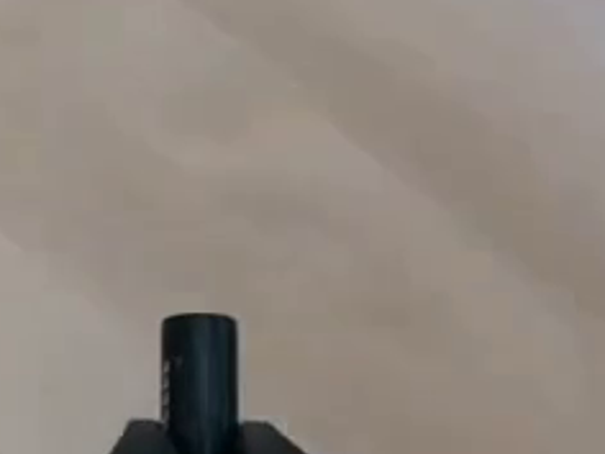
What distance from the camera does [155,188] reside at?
0.217 metres

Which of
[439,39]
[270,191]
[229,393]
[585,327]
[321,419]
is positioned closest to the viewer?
[229,393]

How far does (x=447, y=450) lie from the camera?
22.2 cm

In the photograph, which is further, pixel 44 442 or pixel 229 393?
pixel 44 442

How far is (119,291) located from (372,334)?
0.069 meters

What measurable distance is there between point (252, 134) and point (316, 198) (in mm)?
25

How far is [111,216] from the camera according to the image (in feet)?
0.683

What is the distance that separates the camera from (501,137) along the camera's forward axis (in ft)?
0.899

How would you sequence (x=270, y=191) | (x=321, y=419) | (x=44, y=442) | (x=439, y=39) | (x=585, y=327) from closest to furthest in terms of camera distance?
1. (x=44, y=442)
2. (x=321, y=419)
3. (x=270, y=191)
4. (x=585, y=327)
5. (x=439, y=39)

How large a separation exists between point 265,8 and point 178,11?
2.8 cm

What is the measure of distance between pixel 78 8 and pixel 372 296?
0.113 m

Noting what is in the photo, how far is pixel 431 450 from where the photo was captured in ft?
0.721

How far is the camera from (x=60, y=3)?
228 mm

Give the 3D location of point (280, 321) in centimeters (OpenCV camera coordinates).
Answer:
(-0.6, 2.5, 21.6)

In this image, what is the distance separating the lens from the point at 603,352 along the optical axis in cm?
25.6

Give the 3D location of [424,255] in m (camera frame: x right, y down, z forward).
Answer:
(0.032, 0.008, 0.244)

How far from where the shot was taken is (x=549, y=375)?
0.245 meters

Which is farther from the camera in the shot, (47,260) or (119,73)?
(119,73)

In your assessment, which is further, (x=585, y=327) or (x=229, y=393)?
(x=585, y=327)

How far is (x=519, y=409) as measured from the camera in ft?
0.774

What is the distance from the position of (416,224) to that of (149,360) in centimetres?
9.0

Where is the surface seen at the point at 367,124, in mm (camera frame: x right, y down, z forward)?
(17, -29, 255)

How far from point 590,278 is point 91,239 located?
0.149m
